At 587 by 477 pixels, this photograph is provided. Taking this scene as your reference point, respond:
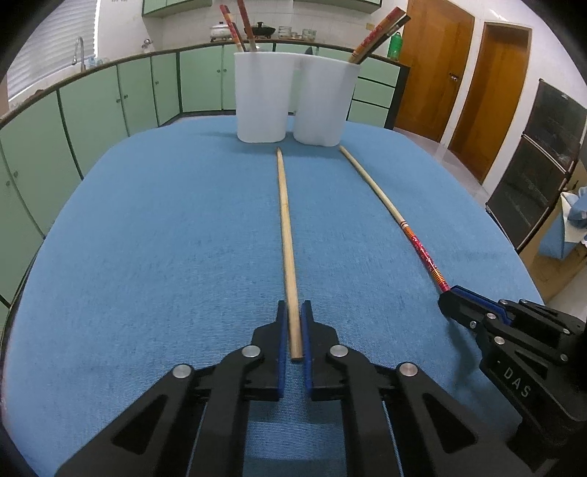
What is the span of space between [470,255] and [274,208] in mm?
204

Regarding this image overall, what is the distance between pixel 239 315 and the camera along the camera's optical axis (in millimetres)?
124

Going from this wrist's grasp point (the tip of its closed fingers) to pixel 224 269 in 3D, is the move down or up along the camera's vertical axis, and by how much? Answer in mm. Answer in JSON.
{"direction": "up", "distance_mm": 22}

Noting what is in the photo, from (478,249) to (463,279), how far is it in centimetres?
6.8

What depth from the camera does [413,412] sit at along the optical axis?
4.5 centimetres

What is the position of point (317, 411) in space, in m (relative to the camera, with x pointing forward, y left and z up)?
(0.093, -0.013, -0.082)

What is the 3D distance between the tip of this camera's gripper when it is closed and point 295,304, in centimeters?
0.3

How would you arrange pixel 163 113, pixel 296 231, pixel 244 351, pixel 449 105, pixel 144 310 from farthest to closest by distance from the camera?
pixel 449 105 → pixel 163 113 → pixel 296 231 → pixel 144 310 → pixel 244 351

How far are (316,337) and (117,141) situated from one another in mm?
1715

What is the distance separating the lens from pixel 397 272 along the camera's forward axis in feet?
0.51

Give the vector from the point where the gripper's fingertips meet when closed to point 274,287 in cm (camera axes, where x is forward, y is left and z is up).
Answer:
(0.8, 1.1, 1.2)

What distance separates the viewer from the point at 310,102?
231 mm

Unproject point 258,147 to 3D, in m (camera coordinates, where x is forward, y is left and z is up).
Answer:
(0.261, 0.043, 0.129)

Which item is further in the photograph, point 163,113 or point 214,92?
point 214,92

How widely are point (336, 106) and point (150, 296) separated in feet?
0.90

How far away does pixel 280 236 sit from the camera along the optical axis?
0.17m

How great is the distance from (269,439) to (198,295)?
9.3 cm

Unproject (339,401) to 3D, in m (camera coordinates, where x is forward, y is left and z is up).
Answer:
(0.097, -0.024, -0.080)

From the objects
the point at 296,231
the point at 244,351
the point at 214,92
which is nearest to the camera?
the point at 244,351

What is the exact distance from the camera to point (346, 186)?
221 millimetres

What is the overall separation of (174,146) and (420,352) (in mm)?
353

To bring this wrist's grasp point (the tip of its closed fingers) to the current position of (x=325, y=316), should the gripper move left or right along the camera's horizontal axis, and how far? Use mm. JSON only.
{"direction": "right", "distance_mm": 19}

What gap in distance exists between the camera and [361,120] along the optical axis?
1788 millimetres

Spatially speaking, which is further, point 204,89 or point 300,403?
point 204,89

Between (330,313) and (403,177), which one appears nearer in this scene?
(330,313)

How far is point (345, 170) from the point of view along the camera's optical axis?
0.24 metres

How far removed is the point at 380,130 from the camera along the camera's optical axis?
384 millimetres
